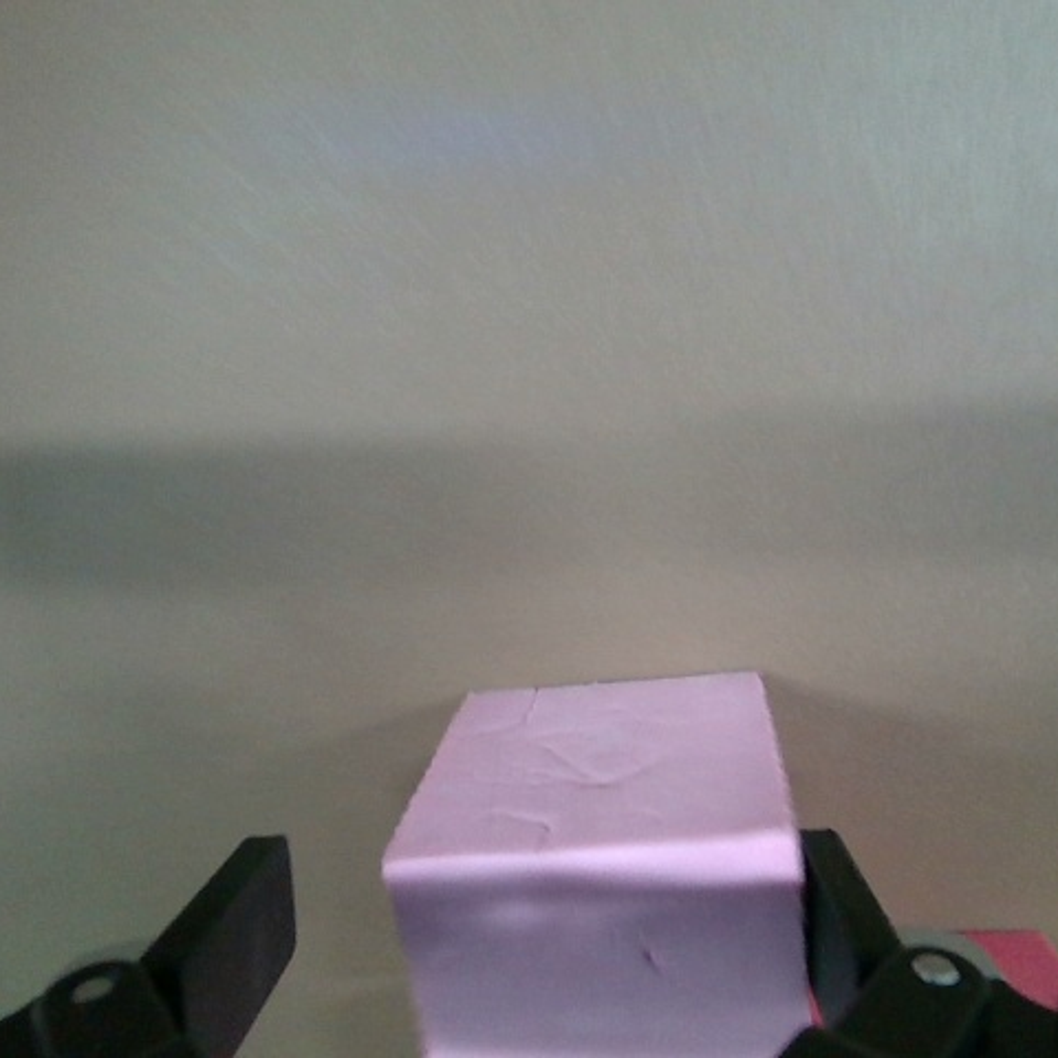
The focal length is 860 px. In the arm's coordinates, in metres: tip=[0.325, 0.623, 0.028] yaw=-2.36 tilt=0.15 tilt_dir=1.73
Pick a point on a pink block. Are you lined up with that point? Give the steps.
Pink block: at (594, 865)
Spot straight below the gripper: (546, 843)
Offset right in the image: about 0.011 m
Offset up in the image: about 0.016 m (measured in the arm's xy plane; from this camera angle, the point appears below the landing spot)
Image right, in the arm's axes = (cos(yaw), sin(yaw)) = (cos(-2.36), sin(-2.36)) = (-0.710, -0.704)
Image up, in the arm's axes = (-sin(yaw), cos(yaw)) = (0.704, -0.710)
Move = offset right * image right + offset up * image up = 0.011 * (-0.710, -0.704) + 0.016 * (0.704, -0.710) = (0.003, -0.019) m
Target = tip + move = (0.325, 0.623) + (0.003, -0.019) = (0.328, 0.604) m
Distance to move = sqrt(0.003^2 + (-0.019)^2) = 0.019 m
Lined up (within 0.02 m)? 0.019 < 0.02, so yes
